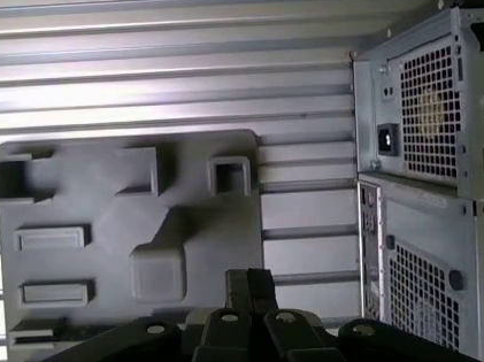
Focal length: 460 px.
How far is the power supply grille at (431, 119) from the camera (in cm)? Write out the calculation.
Physical size: about 7.5 cm
Opposite edges: (429, 52), (433, 176)
Size in the image = sqrt((433 - 429)^2 + (176 - 52)^2) = 124 px
Distance = focal length * physical size / size in the image = 460 * 7.5 / 124 = 27.8 cm
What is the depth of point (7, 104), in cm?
38.0
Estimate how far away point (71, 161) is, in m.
0.37
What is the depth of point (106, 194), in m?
0.37
